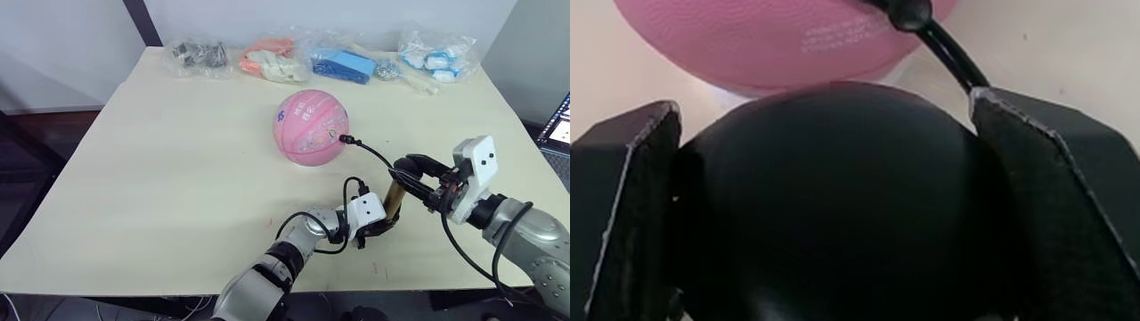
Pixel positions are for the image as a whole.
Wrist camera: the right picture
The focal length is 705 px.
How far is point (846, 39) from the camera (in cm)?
28.0
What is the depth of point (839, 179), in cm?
8.1
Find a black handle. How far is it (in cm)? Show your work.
Location: (839, 229)
Edges: (681, 289), (1009, 218)
Span in pixels = sqrt((1009 - 681)^2 + (289 - 218)^2) = 336 px
Physical span ≈ 4.0 cm
Depth = focal length * physical span / span in pixels = 705 * 4.0 / 336 = 8.4 cm
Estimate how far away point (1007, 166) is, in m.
0.086
